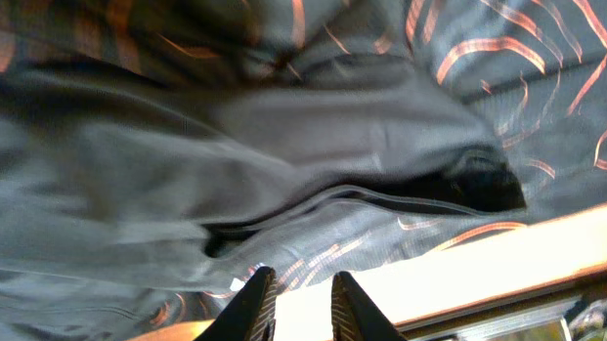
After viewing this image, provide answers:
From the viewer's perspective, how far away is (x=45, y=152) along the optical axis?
0.113 metres

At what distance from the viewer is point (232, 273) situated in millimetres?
188

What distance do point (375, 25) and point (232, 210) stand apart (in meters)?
0.094

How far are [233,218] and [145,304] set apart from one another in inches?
3.89

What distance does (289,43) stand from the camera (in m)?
0.105

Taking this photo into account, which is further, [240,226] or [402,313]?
[402,313]

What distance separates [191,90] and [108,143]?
0.123ft

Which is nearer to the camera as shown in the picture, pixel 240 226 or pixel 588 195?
pixel 240 226

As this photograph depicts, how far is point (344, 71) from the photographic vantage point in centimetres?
11.2

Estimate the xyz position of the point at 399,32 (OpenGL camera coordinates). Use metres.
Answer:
(0.032, 0.047, -0.107)

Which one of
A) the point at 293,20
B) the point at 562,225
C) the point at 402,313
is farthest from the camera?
the point at 402,313

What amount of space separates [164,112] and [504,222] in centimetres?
22.4

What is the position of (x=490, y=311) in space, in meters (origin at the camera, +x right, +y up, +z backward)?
(0.194, -0.146, -0.324)

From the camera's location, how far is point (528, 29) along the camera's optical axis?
11.3cm

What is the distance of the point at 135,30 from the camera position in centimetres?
9.6

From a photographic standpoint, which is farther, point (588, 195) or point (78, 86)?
point (588, 195)

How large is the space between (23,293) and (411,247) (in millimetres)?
225

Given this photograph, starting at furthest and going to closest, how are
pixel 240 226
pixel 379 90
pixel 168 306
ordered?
pixel 168 306 > pixel 240 226 > pixel 379 90

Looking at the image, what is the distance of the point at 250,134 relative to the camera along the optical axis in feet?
0.390

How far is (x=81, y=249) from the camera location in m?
0.146

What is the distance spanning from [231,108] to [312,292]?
18.1cm

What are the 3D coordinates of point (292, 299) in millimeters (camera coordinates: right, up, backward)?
(-8, -101, -249)

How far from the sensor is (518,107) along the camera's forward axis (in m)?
0.144
